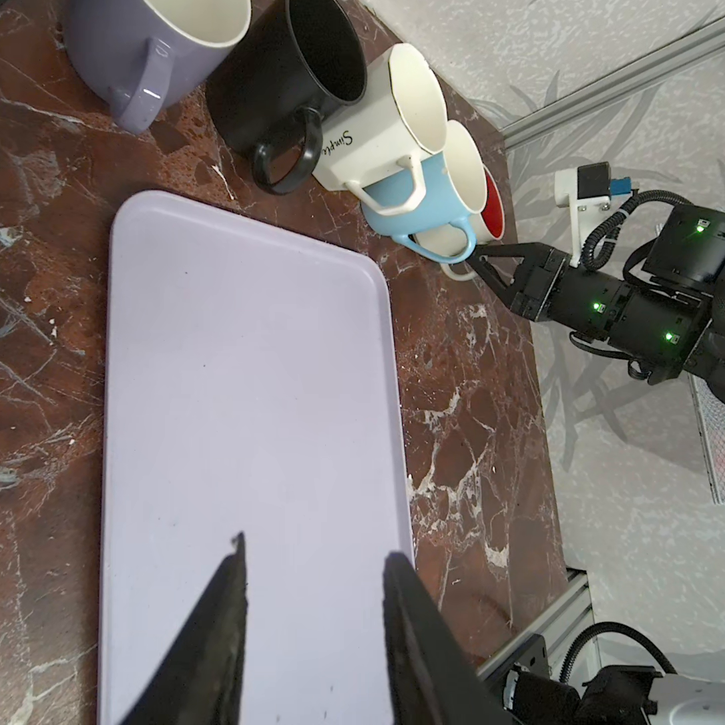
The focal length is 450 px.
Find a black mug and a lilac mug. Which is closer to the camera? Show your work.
Black mug: pixel (294, 72), depth ≈ 29.1 cm
Lilac mug: pixel (125, 31), depth ≈ 23.5 cm
Comparison: 23.5 < 29.1
Answer: lilac mug
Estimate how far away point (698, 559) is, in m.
0.64
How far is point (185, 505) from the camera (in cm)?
27.6
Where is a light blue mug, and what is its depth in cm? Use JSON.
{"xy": [462, 161], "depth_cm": 44.5}
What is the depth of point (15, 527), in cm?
21.7
